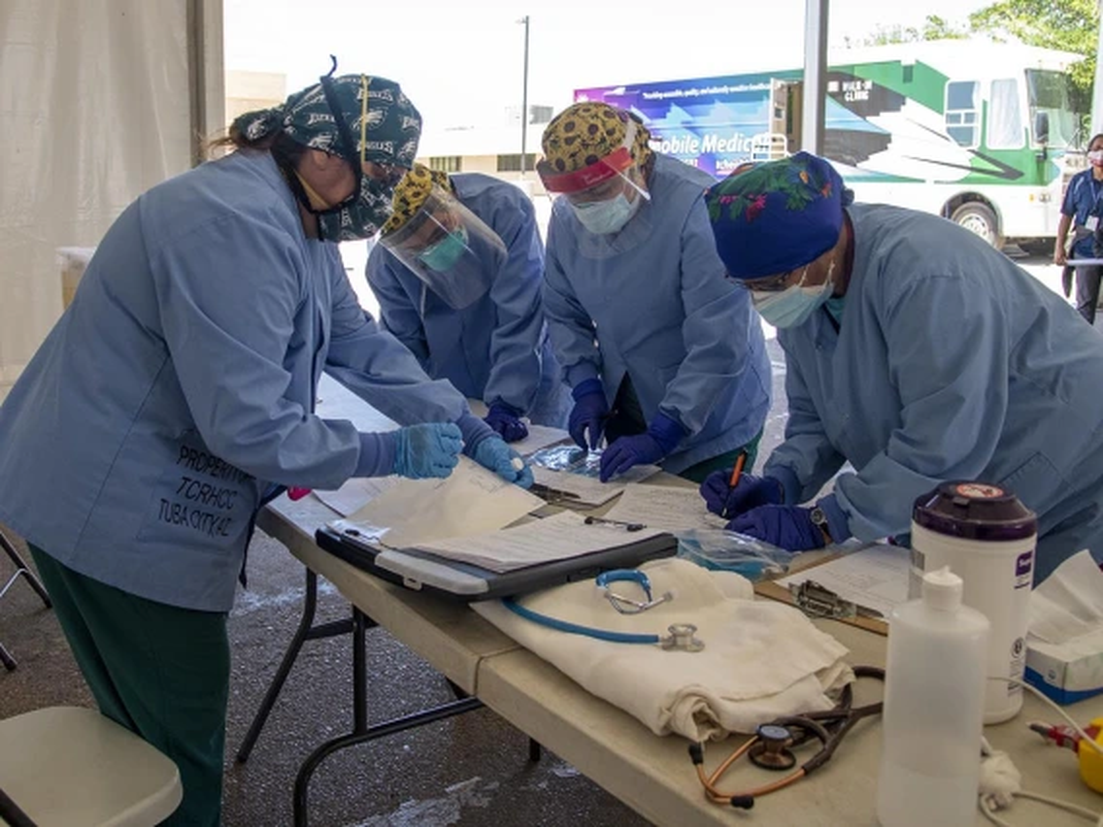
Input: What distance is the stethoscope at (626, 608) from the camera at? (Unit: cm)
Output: That's 158.0 cm.
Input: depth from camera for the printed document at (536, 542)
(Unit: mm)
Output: Maybe 1783 mm.
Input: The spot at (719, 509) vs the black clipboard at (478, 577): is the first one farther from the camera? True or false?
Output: True.
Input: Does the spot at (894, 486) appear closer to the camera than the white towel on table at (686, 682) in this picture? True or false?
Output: False.
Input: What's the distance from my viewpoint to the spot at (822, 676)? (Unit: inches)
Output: About 58.2 in from the camera.
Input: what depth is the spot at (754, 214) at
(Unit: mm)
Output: Approximately 1857 mm.
